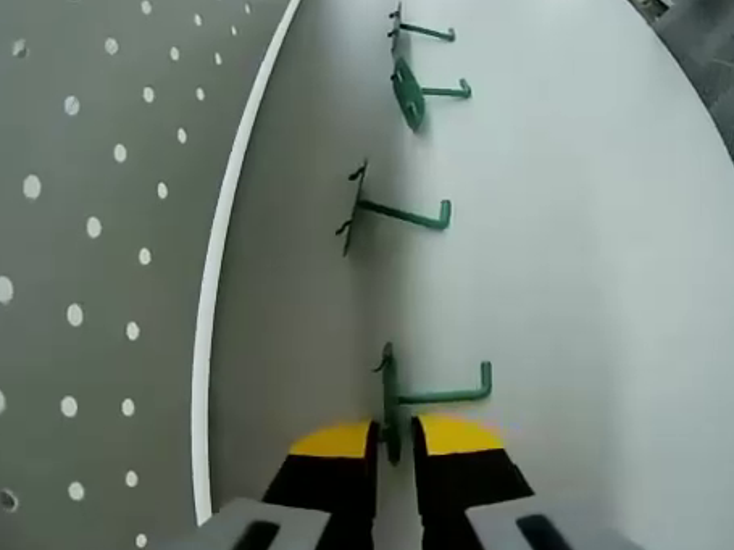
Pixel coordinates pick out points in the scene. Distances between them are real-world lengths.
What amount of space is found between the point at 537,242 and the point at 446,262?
4.4cm

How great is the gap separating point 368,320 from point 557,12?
0.965ft

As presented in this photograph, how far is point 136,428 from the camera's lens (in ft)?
0.290

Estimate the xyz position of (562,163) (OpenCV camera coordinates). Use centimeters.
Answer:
(10.0, -5.7, 14.9)

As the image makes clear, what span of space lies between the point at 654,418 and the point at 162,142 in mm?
243

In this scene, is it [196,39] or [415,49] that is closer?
[196,39]

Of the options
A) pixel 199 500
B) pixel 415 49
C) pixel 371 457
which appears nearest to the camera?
pixel 371 457

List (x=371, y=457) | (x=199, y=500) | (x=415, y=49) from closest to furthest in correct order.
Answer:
(x=371, y=457) < (x=199, y=500) < (x=415, y=49)

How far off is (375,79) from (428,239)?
10.6cm

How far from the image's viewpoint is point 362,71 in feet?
0.590

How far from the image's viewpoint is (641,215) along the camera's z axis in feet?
0.445

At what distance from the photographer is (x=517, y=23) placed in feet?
0.613

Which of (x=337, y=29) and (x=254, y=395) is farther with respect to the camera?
(x=337, y=29)

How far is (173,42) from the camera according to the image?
0.095 meters

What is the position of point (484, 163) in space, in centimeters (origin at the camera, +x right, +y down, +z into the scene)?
(5.7, -5.4, 15.3)

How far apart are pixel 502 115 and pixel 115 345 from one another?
0.665 ft

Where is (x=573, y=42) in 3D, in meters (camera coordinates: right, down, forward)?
(0.153, -0.175, 0.177)

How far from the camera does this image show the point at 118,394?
0.272 feet

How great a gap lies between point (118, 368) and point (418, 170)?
149 millimetres

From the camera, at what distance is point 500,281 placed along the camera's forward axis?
136mm

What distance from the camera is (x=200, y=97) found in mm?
125

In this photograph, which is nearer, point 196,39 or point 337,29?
point 196,39

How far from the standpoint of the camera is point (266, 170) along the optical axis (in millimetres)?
165
